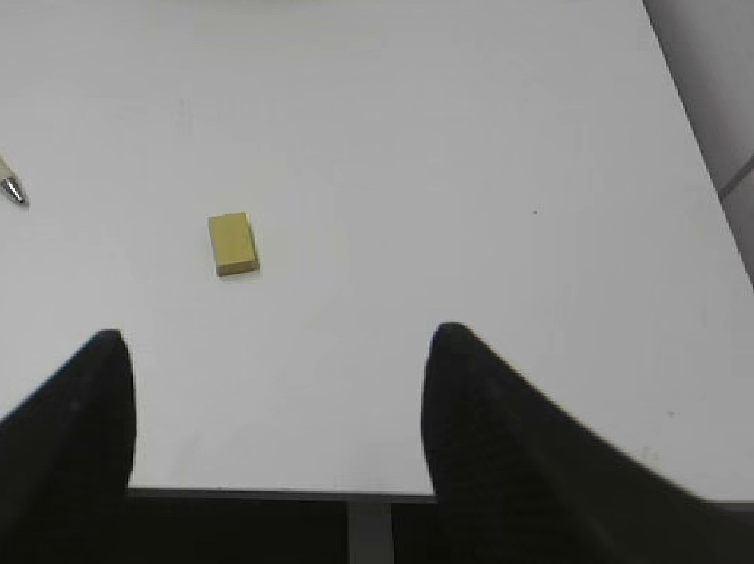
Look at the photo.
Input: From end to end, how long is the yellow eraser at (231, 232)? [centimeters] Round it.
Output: It's 3 cm long.
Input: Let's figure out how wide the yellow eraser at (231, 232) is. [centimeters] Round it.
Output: Best guess: 2 cm.
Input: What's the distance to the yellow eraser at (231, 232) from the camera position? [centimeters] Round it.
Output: Estimated at 38 cm.
